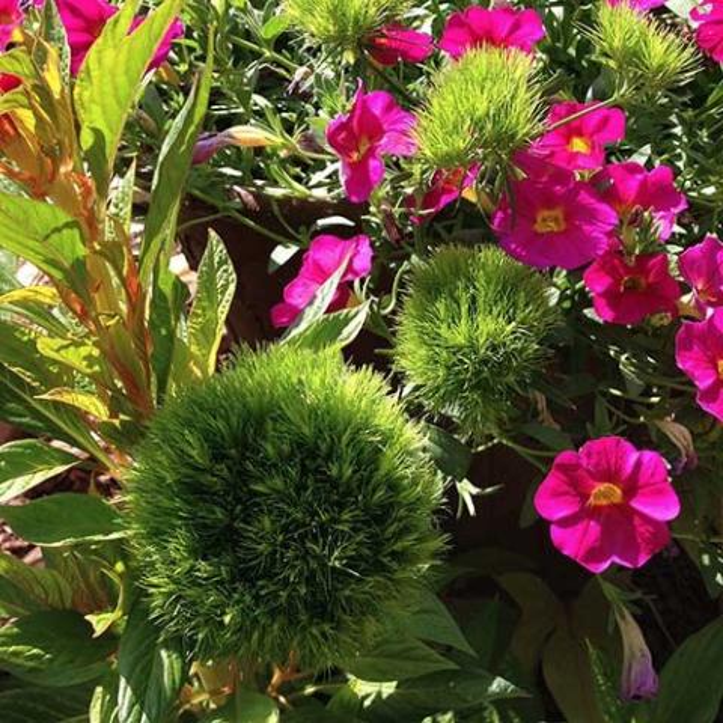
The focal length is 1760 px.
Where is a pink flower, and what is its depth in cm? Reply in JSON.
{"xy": [609, 503], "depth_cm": 40.6}
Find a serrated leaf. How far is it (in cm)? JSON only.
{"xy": [173, 170], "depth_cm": 38.1}
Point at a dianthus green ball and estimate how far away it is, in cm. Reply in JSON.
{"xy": [282, 509], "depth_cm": 34.8}
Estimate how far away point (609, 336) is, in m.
0.450
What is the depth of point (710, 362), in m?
0.406
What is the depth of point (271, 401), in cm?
35.4
